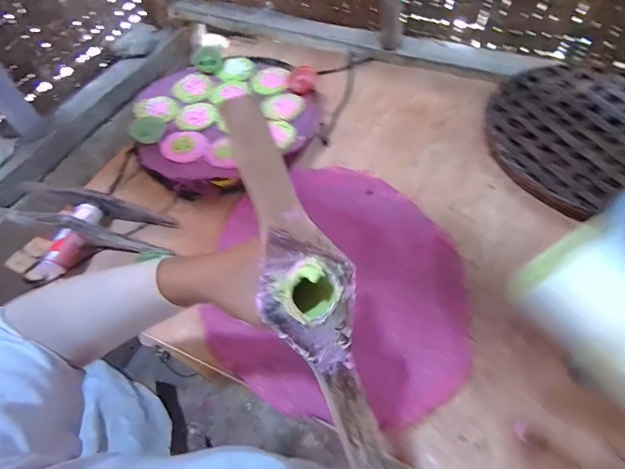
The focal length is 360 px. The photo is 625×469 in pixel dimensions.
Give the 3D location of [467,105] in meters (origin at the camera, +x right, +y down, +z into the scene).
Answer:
(0.320, -0.266, 0.754)

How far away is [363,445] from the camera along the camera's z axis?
0.250 metres

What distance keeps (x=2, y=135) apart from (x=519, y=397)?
1.252 meters

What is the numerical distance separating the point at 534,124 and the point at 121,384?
1.219 m

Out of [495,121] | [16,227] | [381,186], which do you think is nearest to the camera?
[381,186]

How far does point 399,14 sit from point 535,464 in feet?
3.125

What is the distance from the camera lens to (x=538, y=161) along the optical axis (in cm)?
62.4

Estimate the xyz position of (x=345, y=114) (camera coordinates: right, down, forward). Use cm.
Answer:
(6.9, -25.1, 76.0)

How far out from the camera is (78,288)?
0.992 feet

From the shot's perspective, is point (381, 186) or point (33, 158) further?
point (33, 158)

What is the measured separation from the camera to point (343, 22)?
1040mm

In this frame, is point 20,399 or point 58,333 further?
point 58,333

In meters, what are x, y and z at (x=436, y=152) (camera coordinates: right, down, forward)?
(0.237, -0.157, 0.698)

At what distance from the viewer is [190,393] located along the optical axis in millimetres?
1360

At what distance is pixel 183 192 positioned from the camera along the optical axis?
647mm

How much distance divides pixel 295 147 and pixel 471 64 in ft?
1.859

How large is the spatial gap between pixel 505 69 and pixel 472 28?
0.129 metres

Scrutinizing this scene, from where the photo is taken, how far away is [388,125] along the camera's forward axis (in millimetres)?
735

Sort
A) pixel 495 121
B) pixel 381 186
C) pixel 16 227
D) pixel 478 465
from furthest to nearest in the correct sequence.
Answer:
pixel 16 227 → pixel 495 121 → pixel 381 186 → pixel 478 465

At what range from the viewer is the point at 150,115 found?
709 millimetres

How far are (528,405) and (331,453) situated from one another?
969 millimetres

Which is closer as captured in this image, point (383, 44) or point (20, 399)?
point (20, 399)

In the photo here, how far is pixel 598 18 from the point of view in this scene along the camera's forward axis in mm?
771
